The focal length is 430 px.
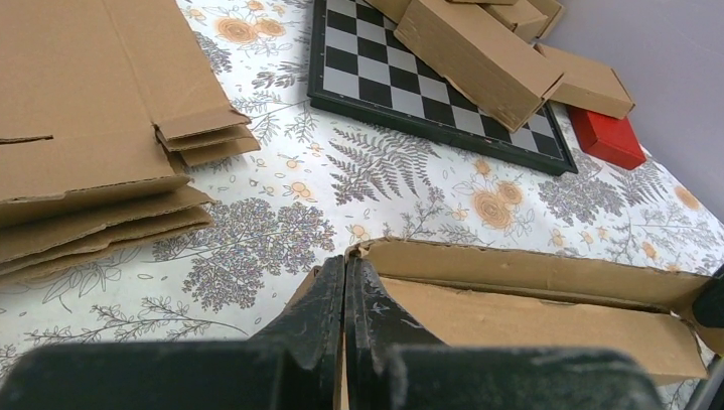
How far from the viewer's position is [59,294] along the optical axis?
24.2 centimetres

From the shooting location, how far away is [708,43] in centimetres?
57.5

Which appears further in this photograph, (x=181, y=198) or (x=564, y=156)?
(x=564, y=156)

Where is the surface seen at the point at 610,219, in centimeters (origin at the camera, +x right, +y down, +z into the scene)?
(28.6, 1.6, 49.8)

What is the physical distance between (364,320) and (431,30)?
45.1cm

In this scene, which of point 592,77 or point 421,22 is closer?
point 421,22

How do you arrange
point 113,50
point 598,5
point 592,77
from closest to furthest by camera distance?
1. point 113,50
2. point 592,77
3. point 598,5

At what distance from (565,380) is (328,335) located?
2.18 inches

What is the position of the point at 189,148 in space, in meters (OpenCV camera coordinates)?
(-0.109, -0.036, 0.273)

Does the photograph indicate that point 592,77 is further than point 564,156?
Yes

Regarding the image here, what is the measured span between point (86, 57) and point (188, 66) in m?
0.07

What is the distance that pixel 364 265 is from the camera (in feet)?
0.43

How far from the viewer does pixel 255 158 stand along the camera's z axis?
1.158 ft

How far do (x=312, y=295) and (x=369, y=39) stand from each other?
1.416 ft

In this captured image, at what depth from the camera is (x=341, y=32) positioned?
0.47 m

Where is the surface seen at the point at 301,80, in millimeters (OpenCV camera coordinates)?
(-60, -124, 433)

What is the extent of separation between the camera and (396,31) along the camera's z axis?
50.1 cm

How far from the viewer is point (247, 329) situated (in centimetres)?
27.1

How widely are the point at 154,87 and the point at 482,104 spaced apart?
33.2cm

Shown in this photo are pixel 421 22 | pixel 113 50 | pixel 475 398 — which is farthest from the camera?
pixel 421 22

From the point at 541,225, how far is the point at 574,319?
25.8cm

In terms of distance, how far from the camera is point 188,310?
0.866ft

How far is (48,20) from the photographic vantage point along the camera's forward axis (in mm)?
331
